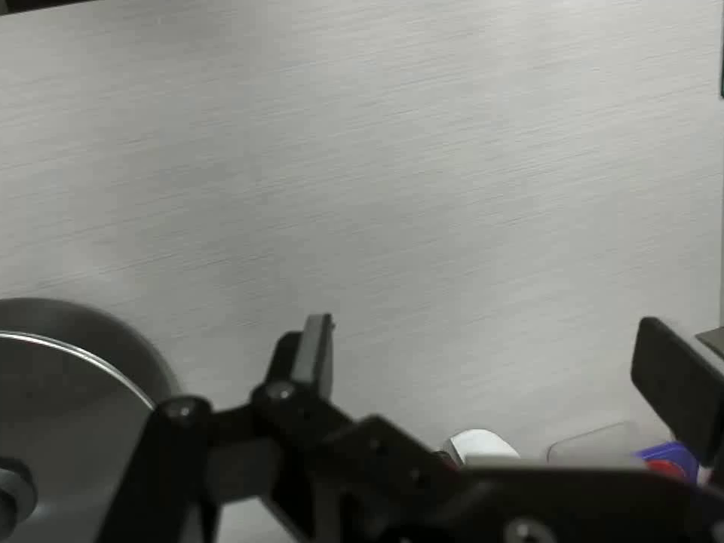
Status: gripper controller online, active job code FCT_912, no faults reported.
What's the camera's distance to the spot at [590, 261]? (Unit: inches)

23.5 inches.

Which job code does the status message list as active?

FCT_912

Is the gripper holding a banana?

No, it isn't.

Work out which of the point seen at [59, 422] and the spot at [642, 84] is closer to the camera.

The point seen at [59, 422].

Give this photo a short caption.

Black gripper over a brushed metal surface

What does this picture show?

A black robotic gripper reaches over a grey brushed surface, with a round dark item with a knob at the lower left and a few small white, clear, blue and red items partly hidden at the bottom.

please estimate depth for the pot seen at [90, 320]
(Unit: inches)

18.5 inches.

